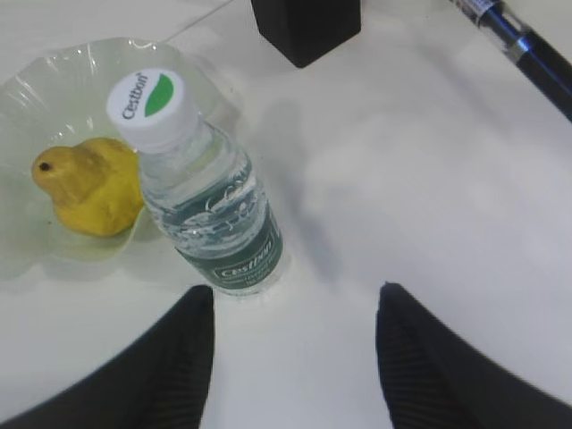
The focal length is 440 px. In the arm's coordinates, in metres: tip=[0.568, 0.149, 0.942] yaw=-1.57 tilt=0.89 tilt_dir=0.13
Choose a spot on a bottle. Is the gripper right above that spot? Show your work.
Bottle: pixel (211, 201)
Spot straight below the gripper: (333, 391)
Gap right in the image ≈ -0.047 m
Gap up in the image ≈ 0.069 m
Image right, in the arm's axes = (cos(yaw), sin(yaw)) = (cos(-1.57), sin(-1.57)) = (0.001, -1.000)
Image up, in the arm's axes = (-sin(yaw), cos(yaw)) = (1.000, 0.001)
Move = gap right × image right + gap up × image up = -0.047 × (0.001, -1.000) + 0.069 × (1.000, 0.001) = (0.069, 0.047) m
Target = tip + move = (0.568, 0.149) + (0.069, 0.047) = (0.637, 0.196) m
Distance to move = √(0.069² + 0.047²) = 0.083 m
Lined up (within 0.02 m)? 0.083 ≥ 0.02, so no
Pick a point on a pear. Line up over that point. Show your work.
Pear: pixel (88, 184)
Spot straight below the gripper: (333, 391)
Gap right in the image ≈ -0.158 m
Gap up in the image ≈ 0.125 m
Image right, in the arm's axes = (cos(yaw), sin(yaw)) = (cos(-1.57), sin(-1.57)) = (0.001, -1.000)
Image up, in the arm's axes = (-sin(yaw), cos(yaw)) = (1.000, 0.001)
Move = gap right × image right + gap up × image up = -0.158 × (0.001, -1.000) + 0.125 × (1.000, 0.001) = (0.125, 0.158) m
Target = tip + move = (0.568, 0.149) + (0.125, 0.158) = (0.693, 0.307) m
Distance to move = √(0.125² + 0.158²) = 0.201 m
Lined up to begin with (within 0.02 m)? 0.201 ≥ 0.02, so no
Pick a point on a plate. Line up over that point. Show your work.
Plate: pixel (53, 81)
Spot straight below the gripper: (333, 391)
Gap right in the image ≈ -0.235 m
Gap up in the image ≈ 0.250 m
Image right, in the arm's axes = (cos(yaw), sin(yaw)) = (cos(-1.57), sin(-1.57)) = (0.001, -1.000)
Image up, in the arm's axes = (-sin(yaw), cos(yaw)) = (1.000, 0.001)
Move = gap right × image right + gap up × image up = -0.235 × (0.001, -1.000) + 0.250 × (1.000, 0.001) = (0.250, 0.235) m
Target = tip + move = (0.568, 0.149) + (0.250, 0.235) = (0.818, 0.384) m
Distance to move = √(0.250² + 0.235²) = 0.343 m
Lined up to begin with (within 0.02 m)? 0.343 ≥ 0.02, so no
